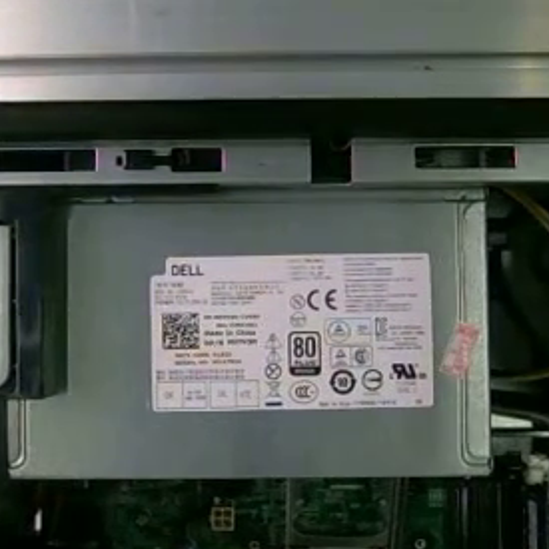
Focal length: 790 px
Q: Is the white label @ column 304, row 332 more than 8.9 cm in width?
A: No
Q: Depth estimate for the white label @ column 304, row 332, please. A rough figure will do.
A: 22 cm
